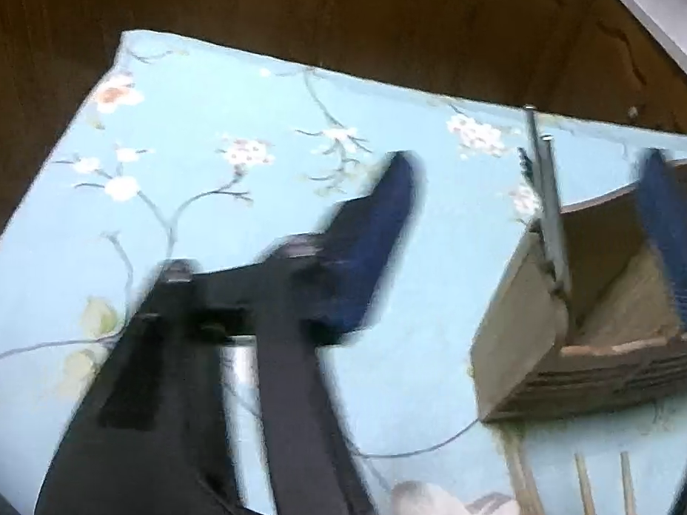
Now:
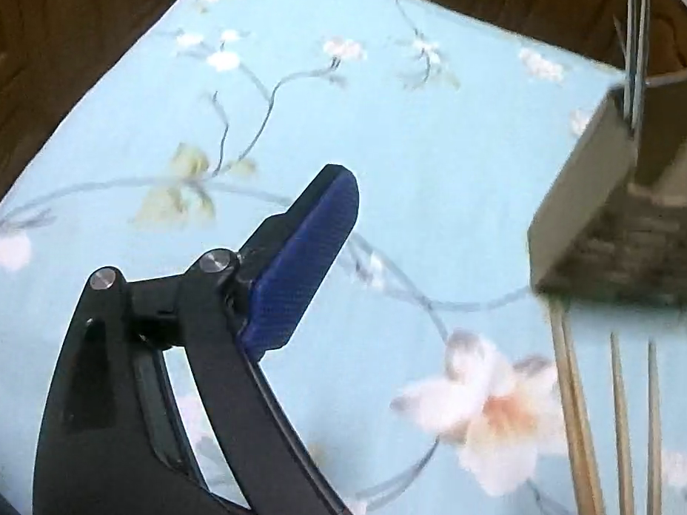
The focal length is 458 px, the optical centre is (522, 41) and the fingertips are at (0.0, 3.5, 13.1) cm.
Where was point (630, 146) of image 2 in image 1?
[556, 306]
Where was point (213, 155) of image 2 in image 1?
[119, 307]
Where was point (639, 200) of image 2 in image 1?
[578, 356]
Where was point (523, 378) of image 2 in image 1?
out of view
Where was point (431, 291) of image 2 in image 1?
[365, 442]
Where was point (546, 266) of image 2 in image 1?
[490, 405]
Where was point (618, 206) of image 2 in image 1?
[554, 366]
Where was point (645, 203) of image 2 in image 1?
[586, 356]
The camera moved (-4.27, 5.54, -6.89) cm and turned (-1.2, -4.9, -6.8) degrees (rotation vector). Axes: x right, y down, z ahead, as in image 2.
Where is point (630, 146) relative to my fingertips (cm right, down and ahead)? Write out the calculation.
In image 1: (556, 306)
Lens distortion: too large to triangulate
Depth by eye ≈ 23.7 cm
Right of the camera ≈ 5.8 cm
Down from the camera ≈ 5.7 cm
Offset = (right, down, depth) − fingertips = (5.8, 5.7, 23.7) − (0.0, 3.5, 13.1) = (5.8, 2.2, 10.6) cm
Between the fingers? no
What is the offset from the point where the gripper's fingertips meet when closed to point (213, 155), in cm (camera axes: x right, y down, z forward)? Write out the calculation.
In image 1: (119, 307)
Lens distortion: too large to triangulate
Depth by eye ≈ 25.8 cm
Right of the camera ≈ -21.5 cm
Down from the camera ≈ 7.9 cm
Offset = (right, down, depth) − fingertips = (-21.5, 7.9, 25.8) − (0.0, 3.5, 13.1) = (-21.5, 4.4, 12.7) cm
Between the fingers? no
